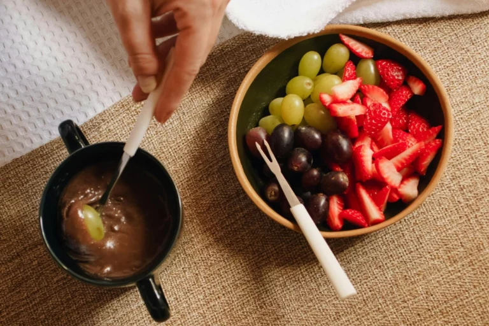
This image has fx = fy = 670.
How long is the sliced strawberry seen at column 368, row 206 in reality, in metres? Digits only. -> 0.037
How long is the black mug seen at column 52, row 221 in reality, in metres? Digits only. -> 0.171
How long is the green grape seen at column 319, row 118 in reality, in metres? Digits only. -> 0.030
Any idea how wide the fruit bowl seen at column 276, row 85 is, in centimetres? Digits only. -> 18.7
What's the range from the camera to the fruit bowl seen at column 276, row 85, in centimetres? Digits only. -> 59.3
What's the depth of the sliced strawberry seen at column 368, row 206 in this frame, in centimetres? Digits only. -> 54.7
